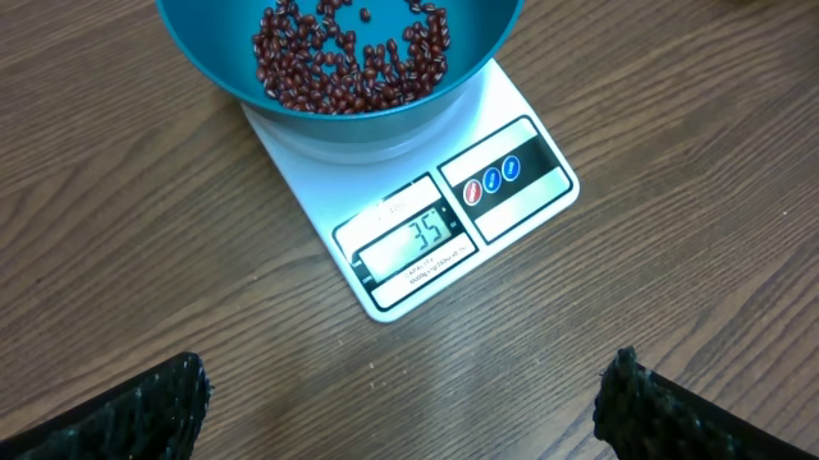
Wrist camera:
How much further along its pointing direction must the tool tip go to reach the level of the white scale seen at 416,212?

It's 15.2 cm.

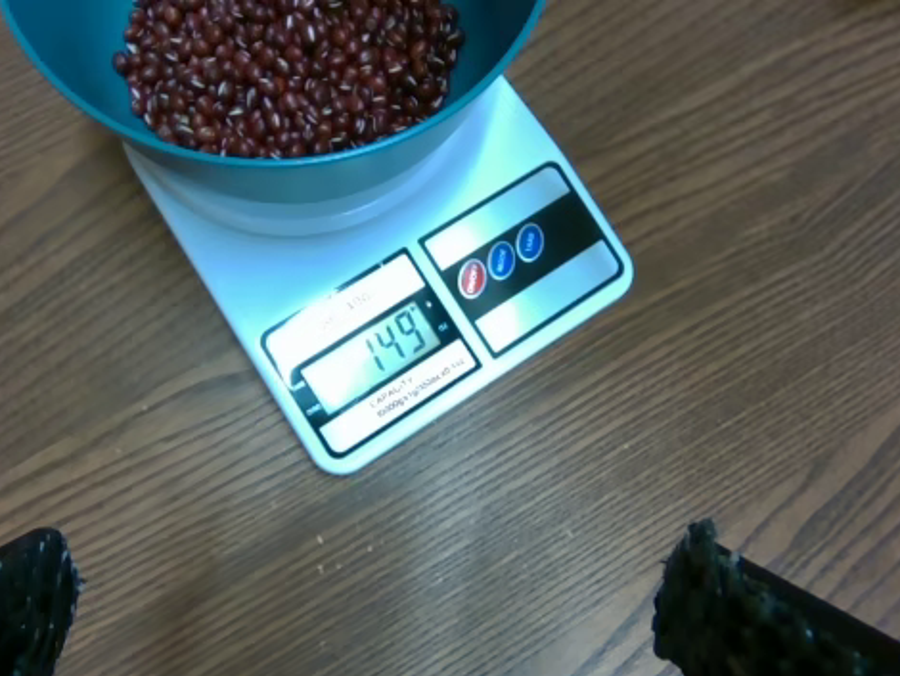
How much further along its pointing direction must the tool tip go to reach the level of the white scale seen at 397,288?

It's 15.8 cm.

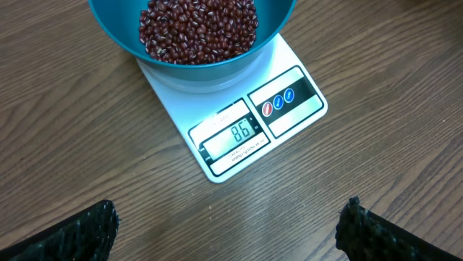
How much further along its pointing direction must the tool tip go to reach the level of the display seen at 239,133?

It's 14.5 cm.

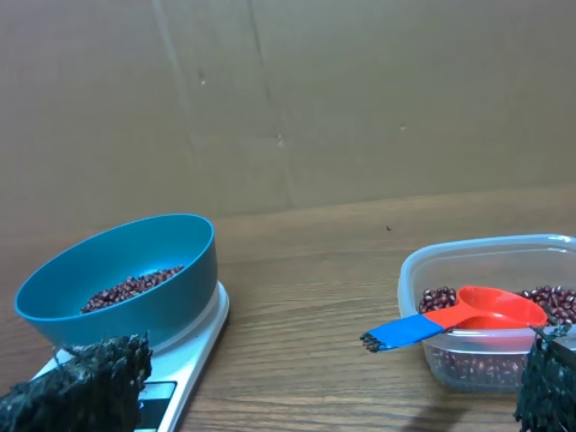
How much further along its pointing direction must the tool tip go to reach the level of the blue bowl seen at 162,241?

It's 30.2 cm.

